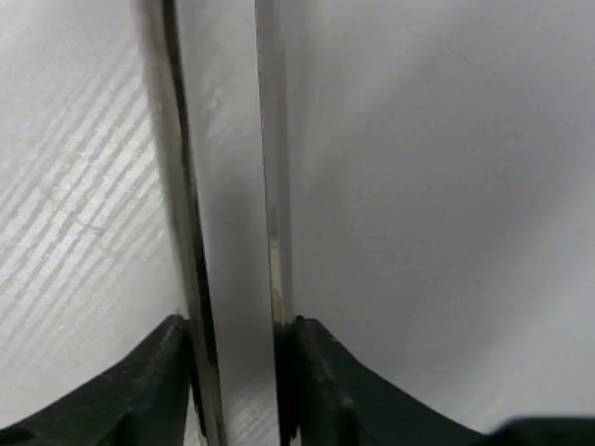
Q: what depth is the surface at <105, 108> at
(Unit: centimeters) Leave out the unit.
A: 13.4
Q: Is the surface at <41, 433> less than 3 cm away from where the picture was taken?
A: no
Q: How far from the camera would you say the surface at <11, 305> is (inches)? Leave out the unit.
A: 5.6
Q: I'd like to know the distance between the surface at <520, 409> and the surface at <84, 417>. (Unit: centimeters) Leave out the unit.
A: 12.0
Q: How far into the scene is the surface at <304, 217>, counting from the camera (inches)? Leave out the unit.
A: 5.6
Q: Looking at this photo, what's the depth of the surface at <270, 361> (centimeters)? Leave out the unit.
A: 14.4
